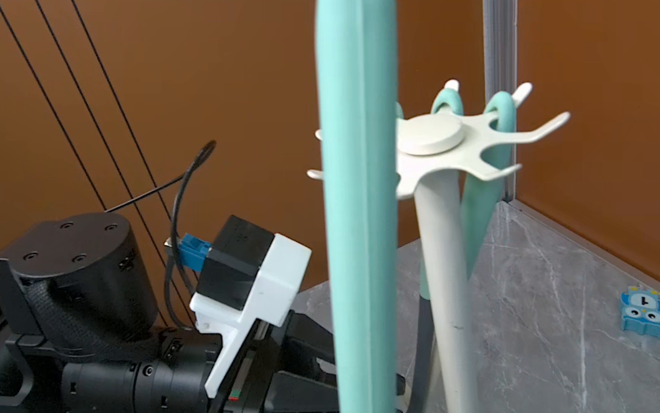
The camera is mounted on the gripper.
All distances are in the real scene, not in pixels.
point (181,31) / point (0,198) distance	31 centimetres.
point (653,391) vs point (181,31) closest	Point (653,391).
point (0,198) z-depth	59 centimetres.
